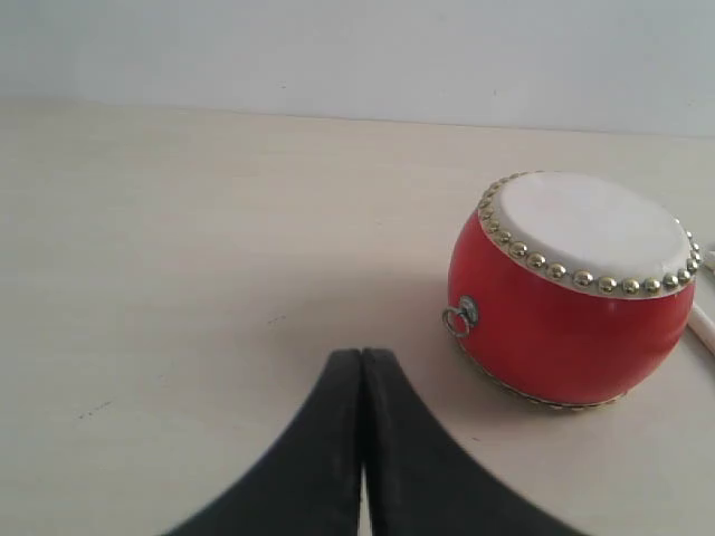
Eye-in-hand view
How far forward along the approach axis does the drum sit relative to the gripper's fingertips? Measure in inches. 6.0
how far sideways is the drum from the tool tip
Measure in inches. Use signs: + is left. -4.2
